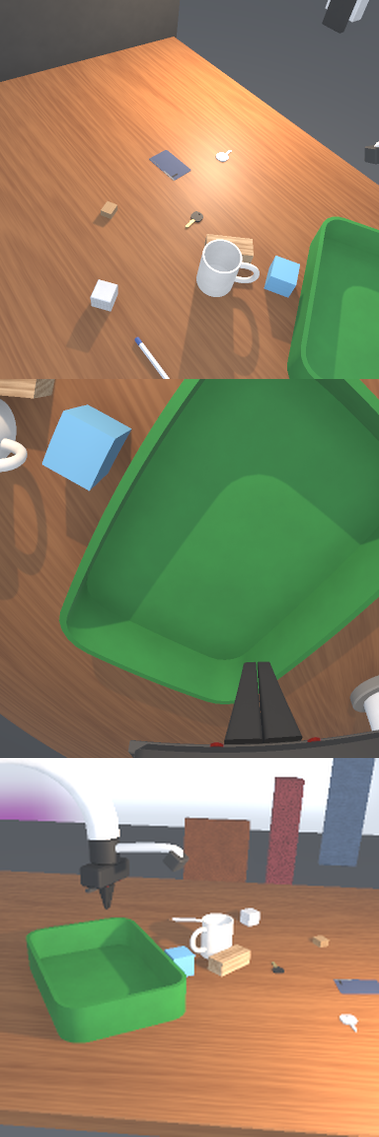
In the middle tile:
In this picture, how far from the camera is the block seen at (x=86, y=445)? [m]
0.197 m
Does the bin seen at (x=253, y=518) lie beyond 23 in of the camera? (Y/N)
N
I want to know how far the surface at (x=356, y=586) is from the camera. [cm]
24.9 cm
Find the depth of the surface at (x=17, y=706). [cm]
52.4 cm
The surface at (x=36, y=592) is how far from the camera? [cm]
33.7 cm
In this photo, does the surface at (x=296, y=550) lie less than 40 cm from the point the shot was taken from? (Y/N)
Y
